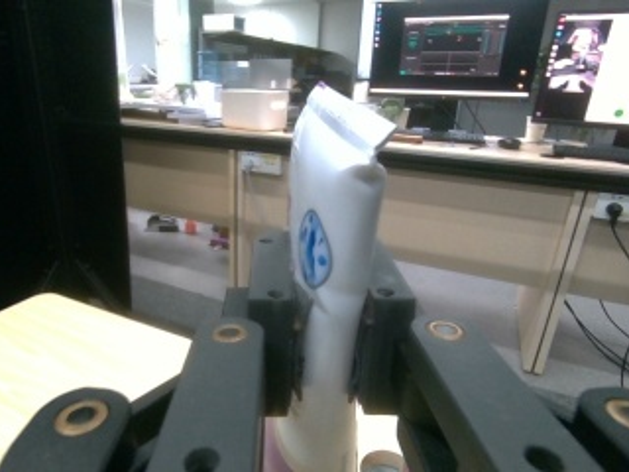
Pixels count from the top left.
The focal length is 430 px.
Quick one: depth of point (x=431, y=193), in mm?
1502 millimeters

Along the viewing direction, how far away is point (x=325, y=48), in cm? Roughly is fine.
495 centimeters

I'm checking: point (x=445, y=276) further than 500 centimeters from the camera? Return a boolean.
False

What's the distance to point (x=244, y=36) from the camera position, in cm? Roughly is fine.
476 centimeters

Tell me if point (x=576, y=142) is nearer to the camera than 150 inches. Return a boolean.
True

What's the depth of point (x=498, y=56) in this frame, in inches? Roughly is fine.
64 inches

